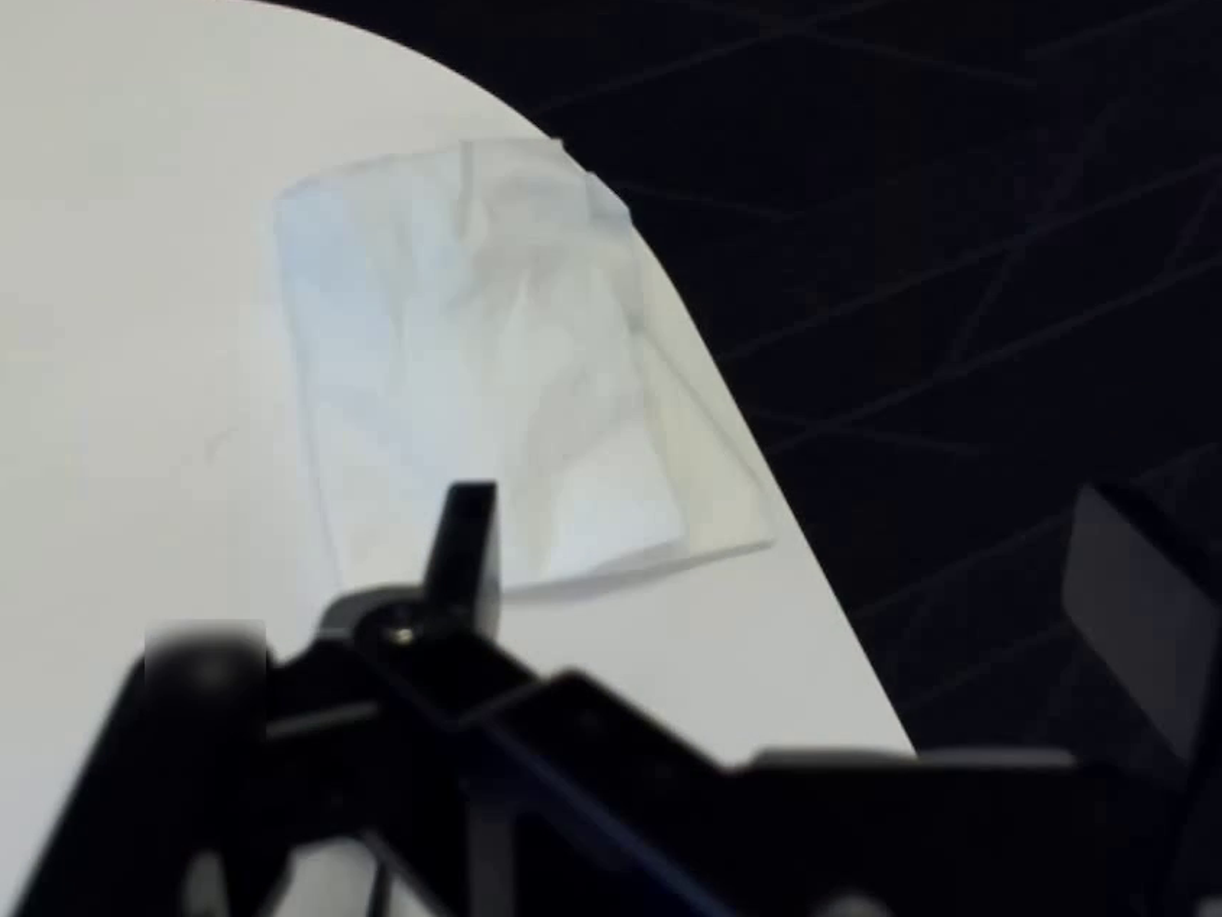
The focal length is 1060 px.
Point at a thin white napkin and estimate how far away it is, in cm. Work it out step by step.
Position in the image: (480, 365)
Edge pixels: (481, 144), (554, 582)
Span in pixels = √((554 - 481)² + (582 - 144)²) = 444 px
True span ≈ 12.2 cm
Distance from the camera = focal length · true span / span in pixels = 1060 · 12.2 / 444 = 29.1 cm
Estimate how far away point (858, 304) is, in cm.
124.1
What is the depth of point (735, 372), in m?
1.199
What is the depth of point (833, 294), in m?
1.238
